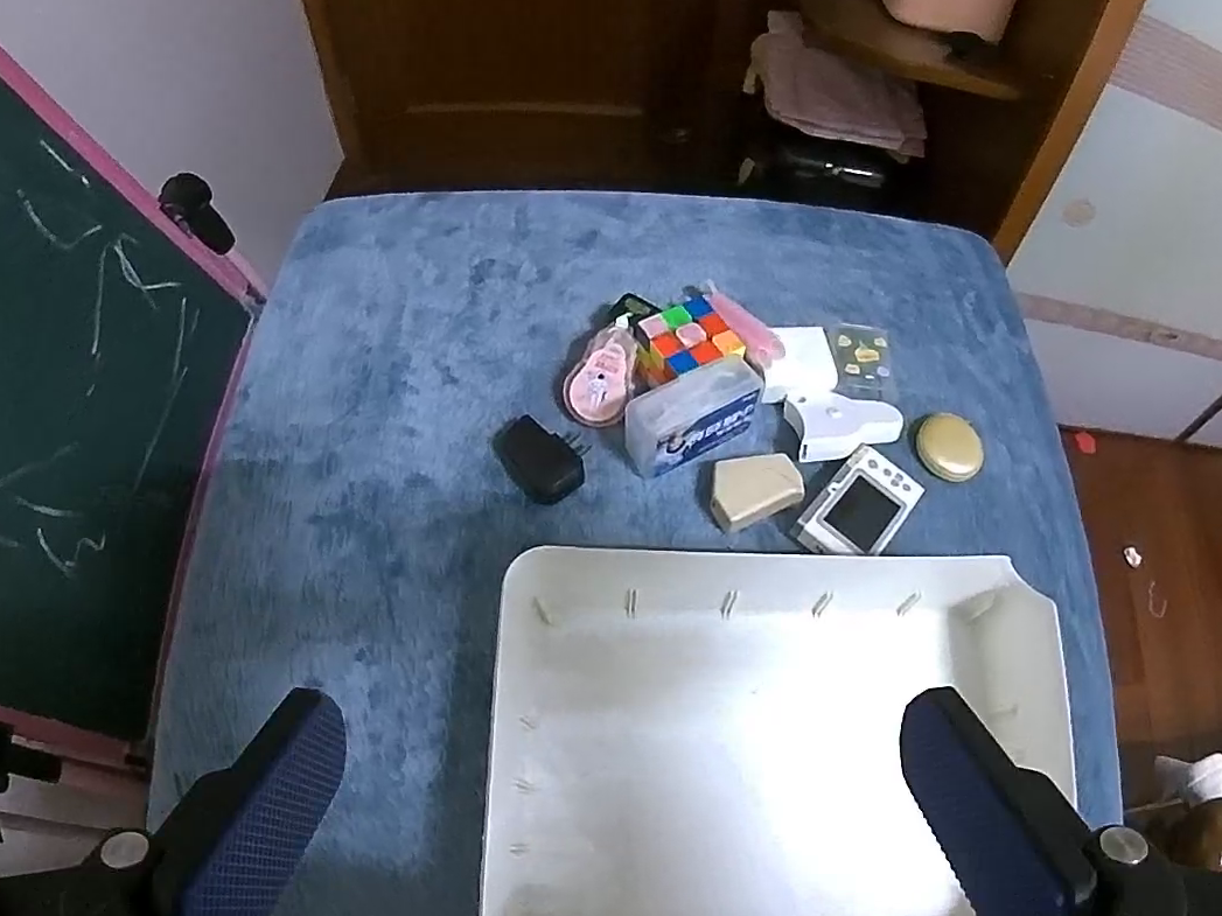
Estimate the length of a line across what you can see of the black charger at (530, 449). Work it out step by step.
Physical size: about 6.6 cm
Endpoints: (505, 422), (571, 494)
Apparent size = sqrt((571 - 505)^2 + (494 - 422)^2) = 98 px
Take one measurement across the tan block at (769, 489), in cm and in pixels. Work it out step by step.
Physical size: about 6.4 cm
Endpoints: (707, 499), (804, 485)
Apparent size = sqrt((804 - 707)^2 + (499 - 485)^2) = 98 px
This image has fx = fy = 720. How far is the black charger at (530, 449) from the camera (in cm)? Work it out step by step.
Depth = focal length * physical size / apparent size = 720 * 6.6 / 98 = 48.5 cm
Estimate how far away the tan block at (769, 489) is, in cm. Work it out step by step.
Depth = focal length * physical size / apparent size = 720 * 6.4 / 98 = 47.0 cm
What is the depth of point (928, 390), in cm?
51.8
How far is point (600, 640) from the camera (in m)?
0.43
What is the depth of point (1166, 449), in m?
1.28
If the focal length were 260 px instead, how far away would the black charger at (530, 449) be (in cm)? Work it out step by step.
Depth = focal length * physical size / apparent size = 260 * 6.6 / 98 = 17.5 cm
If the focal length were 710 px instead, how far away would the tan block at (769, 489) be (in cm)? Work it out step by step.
Depth = focal length * physical size / apparent size = 710 * 6.4 / 98 = 46.4 cm
